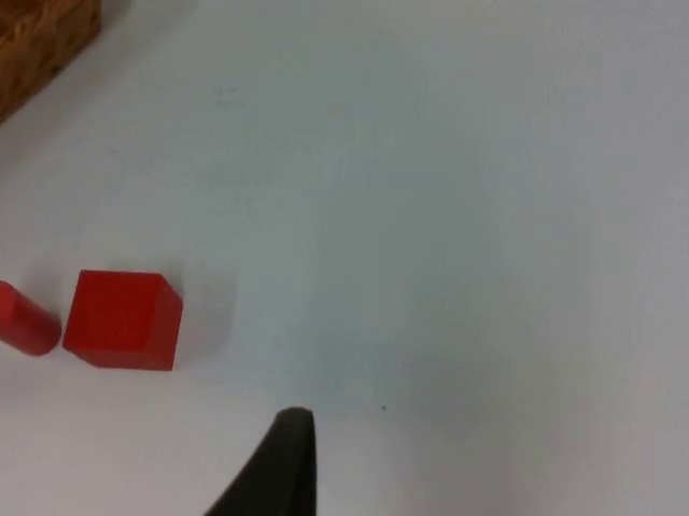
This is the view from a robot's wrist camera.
1. Need to know the nearer one: the spot at column 606, row 52 or the spot at column 444, row 302.
The spot at column 444, row 302
2. Please tell me the depth of the spot at column 577, row 360 as seen from the camera. Round it.
Approximately 40 cm
3. Quick check: how far is the spot at column 441, row 168 from the spot at column 300, row 194? Round it.
Approximately 10 cm
4. what is distance of the spot at column 441, row 168 to the camera
Round it.
Approximately 45 cm
5. What depth does the camera see the spot at column 300, row 194 at? Round it.
Approximately 45 cm
6. depth from camera for the spot at column 528, row 256
Round it.
Approximately 42 cm
7. From the camera, how far is the spot at column 383, row 256? Round it.
Approximately 43 cm
